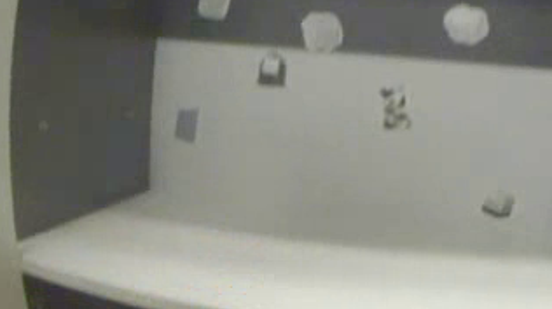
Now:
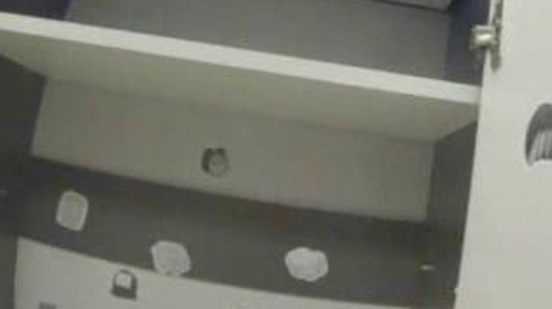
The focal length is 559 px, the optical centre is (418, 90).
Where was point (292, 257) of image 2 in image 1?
[451, 17]
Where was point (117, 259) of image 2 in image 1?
[265, 42]
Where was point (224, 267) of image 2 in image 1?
[379, 37]
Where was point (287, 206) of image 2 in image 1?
out of view
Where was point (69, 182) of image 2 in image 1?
out of view
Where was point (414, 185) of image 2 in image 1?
out of view
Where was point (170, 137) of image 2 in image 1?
out of view
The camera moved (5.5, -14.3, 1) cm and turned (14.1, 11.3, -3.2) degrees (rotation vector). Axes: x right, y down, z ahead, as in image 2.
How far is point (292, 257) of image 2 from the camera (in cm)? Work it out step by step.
Match in image 1: (451, 17)
Lens distortion: too large to triangulate
Estimated depth ≈ 57.3 cm
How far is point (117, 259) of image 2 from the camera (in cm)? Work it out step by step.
Match in image 1: (265, 42)
Lens distortion: too large to triangulate
Estimated depth ≈ 54.0 cm
